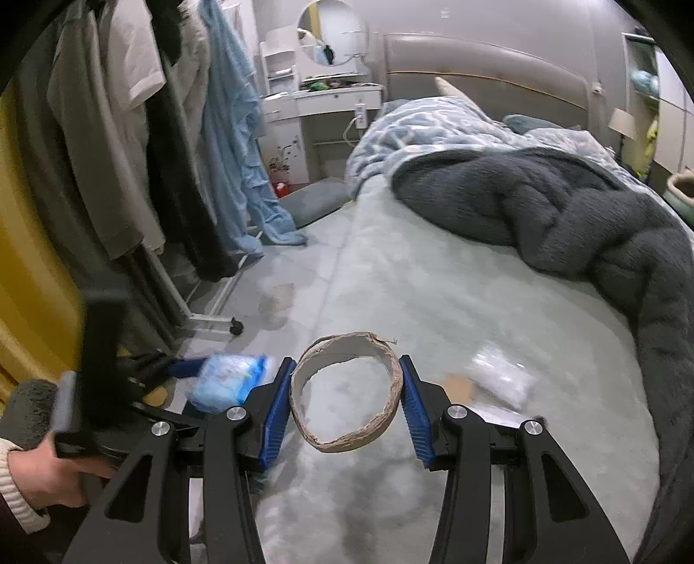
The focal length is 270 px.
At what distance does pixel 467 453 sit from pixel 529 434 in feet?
0.078

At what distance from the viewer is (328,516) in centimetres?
14.3

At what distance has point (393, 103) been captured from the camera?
1.120 m

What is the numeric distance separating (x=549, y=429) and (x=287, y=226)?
1288 mm

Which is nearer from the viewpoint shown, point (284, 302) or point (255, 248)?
point (284, 302)

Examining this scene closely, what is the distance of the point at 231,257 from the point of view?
24.32 inches

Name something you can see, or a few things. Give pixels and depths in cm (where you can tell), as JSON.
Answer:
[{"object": "white dressing desk", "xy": [325, 100], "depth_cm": 121.2}, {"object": "patterned blue quilt", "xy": [434, 126]}, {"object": "dark grey fleece blanket", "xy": [564, 217], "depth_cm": 27.2}, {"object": "cardboard tape ring", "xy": [347, 391]}]

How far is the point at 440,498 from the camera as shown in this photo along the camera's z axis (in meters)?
0.142

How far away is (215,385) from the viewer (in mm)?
175

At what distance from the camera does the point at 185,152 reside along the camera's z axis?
0.440 m

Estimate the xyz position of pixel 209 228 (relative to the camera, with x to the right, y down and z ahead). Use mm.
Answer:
(-313, -145, 541)

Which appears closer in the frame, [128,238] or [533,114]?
[128,238]

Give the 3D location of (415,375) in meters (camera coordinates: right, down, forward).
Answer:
(0.027, 0.033, 0.100)

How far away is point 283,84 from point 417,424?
1.948 m

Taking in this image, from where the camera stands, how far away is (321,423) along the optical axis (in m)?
0.211

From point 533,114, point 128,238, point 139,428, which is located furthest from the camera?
point 533,114

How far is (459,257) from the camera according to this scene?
345mm

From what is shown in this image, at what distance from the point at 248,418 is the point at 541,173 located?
17.63 inches
